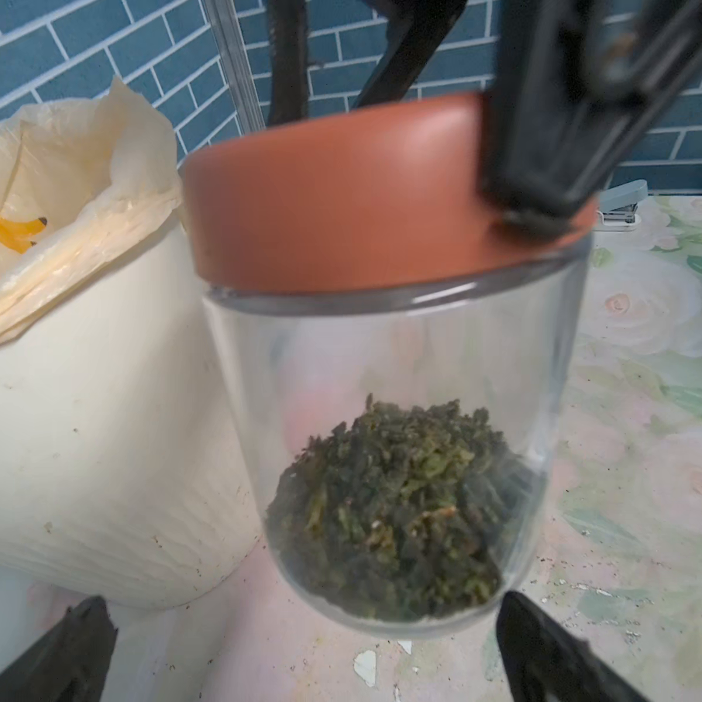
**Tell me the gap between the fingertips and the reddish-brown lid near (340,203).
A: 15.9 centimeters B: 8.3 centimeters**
B

